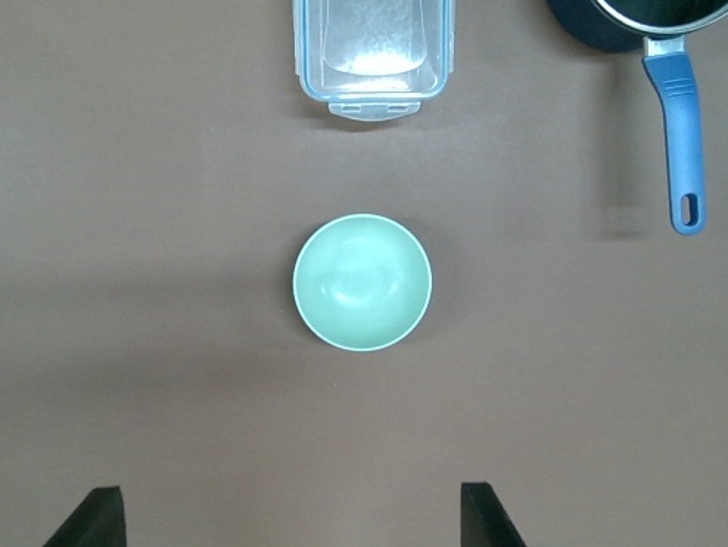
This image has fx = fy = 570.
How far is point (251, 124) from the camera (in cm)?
57.7
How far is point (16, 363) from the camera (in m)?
0.612
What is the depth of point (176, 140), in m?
0.578
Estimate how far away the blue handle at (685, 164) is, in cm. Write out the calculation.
True size ≈ 16.1 cm
Edges: (666, 53), (697, 232)
Size in pixels = √((697 − 666)² + (232 − 53)²) = 182 px
Depth = focal length × true size ÷ size in pixels = 570 × 16.1 ÷ 182 = 50.4 cm
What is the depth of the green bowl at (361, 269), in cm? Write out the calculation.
True size ≈ 13.7 cm
Edges: (294, 282), (431, 282)
Size in pixels = 431 − 294 = 137 px
Depth = focal length × true size ÷ size in pixels = 570 × 13.7 ÷ 137 = 57.0 cm
